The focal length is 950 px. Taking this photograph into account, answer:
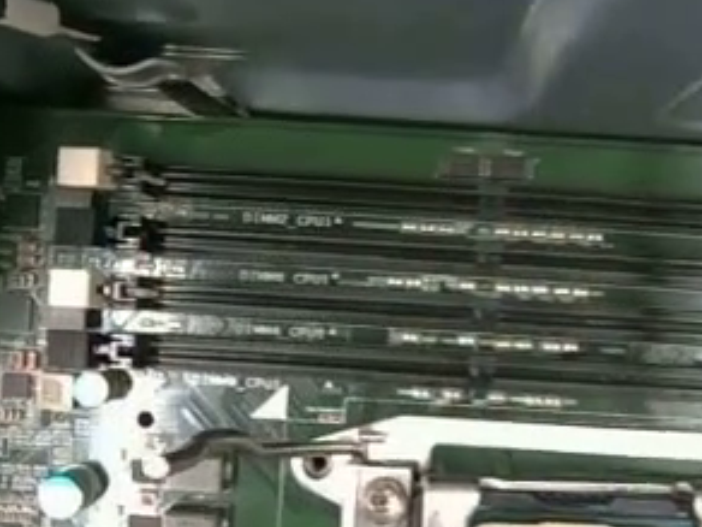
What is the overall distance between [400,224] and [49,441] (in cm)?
7.7

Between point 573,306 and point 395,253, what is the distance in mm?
34

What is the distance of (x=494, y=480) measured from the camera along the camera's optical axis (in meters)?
0.171

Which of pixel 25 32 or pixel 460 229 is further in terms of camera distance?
pixel 460 229

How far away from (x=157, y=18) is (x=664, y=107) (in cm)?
8.2

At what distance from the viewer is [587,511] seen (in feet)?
0.549

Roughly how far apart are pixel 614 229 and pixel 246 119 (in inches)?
2.81

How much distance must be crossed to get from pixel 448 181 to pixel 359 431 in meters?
0.049

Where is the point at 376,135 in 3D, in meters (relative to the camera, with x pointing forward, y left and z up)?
(0.179, -0.005, 0.023)

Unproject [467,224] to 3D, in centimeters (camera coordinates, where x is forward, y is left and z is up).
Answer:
(17.7, -2.2, 0.7)

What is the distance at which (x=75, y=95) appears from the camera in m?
0.176

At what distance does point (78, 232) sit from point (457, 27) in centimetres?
7.3

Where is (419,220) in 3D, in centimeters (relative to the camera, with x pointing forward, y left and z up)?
(17.7, -1.3, 0.8)

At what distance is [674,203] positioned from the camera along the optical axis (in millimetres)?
175

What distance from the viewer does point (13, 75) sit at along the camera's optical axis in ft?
0.548

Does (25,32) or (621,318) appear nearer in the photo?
(25,32)

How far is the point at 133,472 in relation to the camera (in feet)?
0.584

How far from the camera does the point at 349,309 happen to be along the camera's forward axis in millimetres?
177

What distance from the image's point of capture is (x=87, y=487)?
0.571 feet

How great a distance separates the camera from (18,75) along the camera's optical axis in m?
0.167

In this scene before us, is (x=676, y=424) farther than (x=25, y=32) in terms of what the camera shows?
Yes
